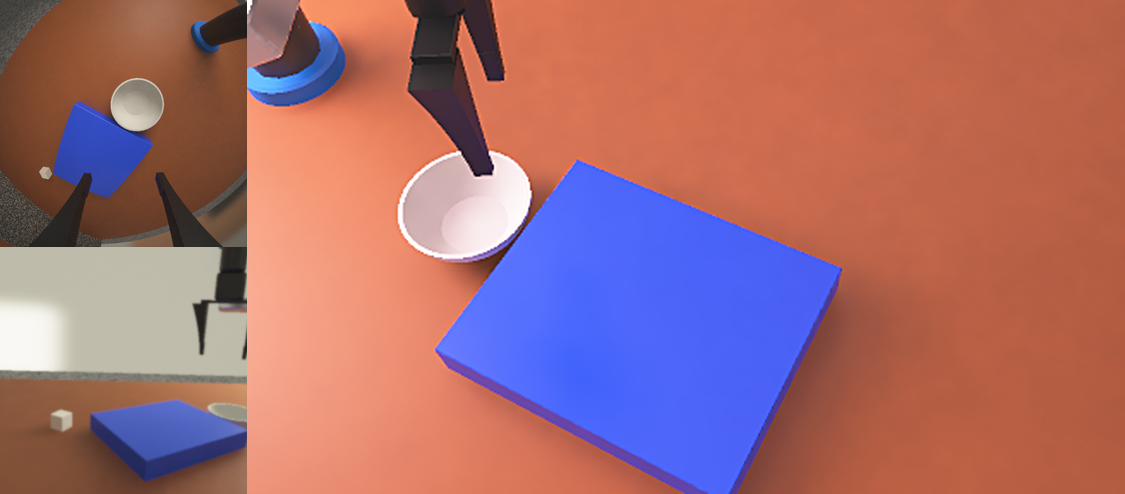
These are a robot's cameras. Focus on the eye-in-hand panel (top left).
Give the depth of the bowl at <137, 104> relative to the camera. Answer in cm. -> About 23.0 centimetres
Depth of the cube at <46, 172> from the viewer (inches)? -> About 10.5 inches
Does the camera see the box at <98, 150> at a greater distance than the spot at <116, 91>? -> Yes
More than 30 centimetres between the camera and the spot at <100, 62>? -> No
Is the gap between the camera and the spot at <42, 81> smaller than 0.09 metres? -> No
